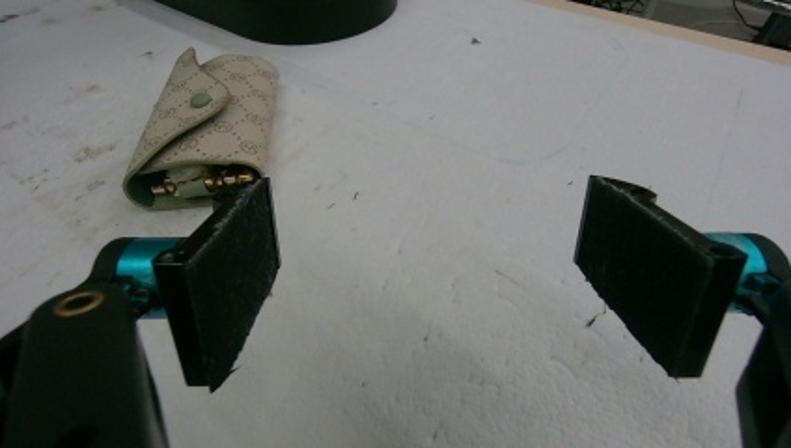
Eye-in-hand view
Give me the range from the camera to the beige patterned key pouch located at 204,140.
0.189 meters
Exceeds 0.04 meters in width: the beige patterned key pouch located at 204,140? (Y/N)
Y
